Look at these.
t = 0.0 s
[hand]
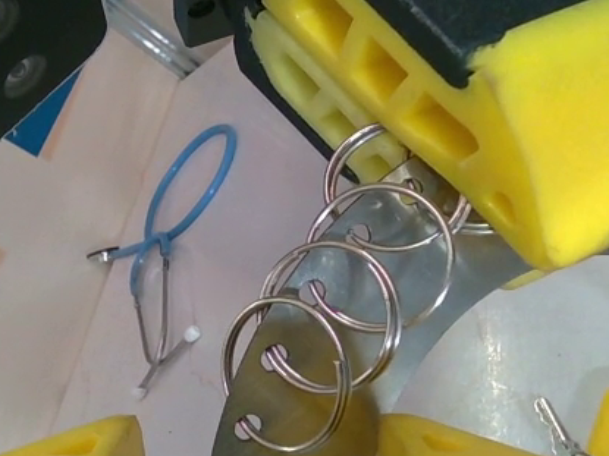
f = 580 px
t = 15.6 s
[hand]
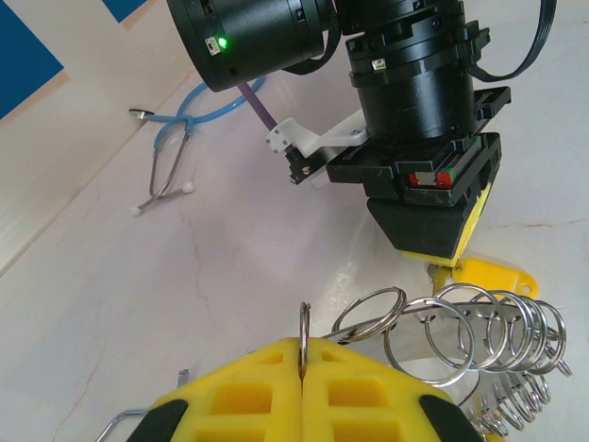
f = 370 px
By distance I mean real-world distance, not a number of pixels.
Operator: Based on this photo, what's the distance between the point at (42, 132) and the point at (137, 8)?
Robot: 10.8 in
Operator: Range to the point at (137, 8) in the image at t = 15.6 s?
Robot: 25.1 in
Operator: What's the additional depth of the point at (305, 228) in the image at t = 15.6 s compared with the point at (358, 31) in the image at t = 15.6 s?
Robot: 6.2 in
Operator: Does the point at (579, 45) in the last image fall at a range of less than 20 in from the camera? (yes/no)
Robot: yes
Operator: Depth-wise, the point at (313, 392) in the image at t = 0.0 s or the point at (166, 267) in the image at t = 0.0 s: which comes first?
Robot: the point at (313, 392) in the image at t = 0.0 s
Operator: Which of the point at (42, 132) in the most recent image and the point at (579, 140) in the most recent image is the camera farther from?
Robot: the point at (42, 132) in the most recent image
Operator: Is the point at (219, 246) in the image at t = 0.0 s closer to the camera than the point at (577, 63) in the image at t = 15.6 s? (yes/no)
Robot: no
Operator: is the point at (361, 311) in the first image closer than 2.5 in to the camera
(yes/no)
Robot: no
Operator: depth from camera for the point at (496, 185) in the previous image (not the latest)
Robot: 3.3 in
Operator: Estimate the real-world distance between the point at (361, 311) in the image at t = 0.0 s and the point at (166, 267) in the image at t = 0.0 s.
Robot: 18.9 in
